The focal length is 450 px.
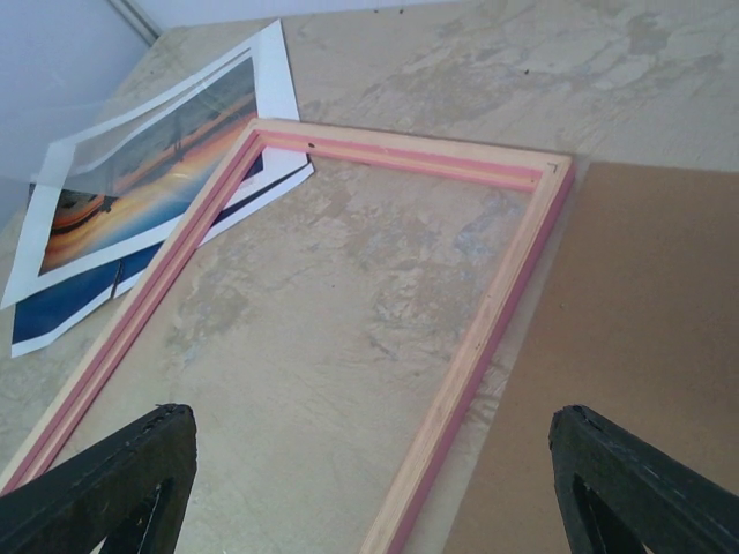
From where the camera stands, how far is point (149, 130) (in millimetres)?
627

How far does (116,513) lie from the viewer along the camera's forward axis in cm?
7.5

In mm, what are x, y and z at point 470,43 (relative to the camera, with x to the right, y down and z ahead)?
(94, -217, 421)

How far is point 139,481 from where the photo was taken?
7.9 centimetres

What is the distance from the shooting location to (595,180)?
299 mm

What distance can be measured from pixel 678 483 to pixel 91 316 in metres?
0.537

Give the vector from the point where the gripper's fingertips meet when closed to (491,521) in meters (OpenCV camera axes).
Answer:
(0.063, 0.095, 0.138)

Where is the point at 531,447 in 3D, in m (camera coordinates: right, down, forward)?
(0.087, 0.093, 0.241)

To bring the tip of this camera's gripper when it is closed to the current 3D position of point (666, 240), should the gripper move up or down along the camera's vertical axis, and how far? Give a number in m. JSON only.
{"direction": "up", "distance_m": 0.053}

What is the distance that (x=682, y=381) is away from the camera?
0.741 ft

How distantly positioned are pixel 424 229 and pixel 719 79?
21.8 centimetres

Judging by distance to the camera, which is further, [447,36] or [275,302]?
[447,36]

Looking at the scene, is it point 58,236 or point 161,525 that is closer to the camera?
point 161,525

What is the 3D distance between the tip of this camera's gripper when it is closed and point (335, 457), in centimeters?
21.1

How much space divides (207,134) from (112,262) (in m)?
0.188

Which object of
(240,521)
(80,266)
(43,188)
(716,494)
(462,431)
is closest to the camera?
(716,494)

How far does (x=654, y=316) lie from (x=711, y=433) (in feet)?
0.205

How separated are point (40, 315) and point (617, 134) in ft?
1.993

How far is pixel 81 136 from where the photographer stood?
2.384 ft

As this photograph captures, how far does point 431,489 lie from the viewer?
0.829ft

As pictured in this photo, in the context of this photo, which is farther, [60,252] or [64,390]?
[60,252]

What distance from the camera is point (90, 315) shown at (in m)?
0.479

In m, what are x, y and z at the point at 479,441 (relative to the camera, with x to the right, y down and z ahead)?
(0.062, 0.094, 0.255)

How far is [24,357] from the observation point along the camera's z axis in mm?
497

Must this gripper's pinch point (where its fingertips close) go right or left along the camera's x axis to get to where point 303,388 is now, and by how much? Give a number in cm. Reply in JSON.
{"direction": "left", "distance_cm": 4.8}

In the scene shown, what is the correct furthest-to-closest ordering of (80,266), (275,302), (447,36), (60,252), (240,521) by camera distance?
(60,252), (80,266), (447,36), (275,302), (240,521)

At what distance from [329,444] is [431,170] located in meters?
0.222
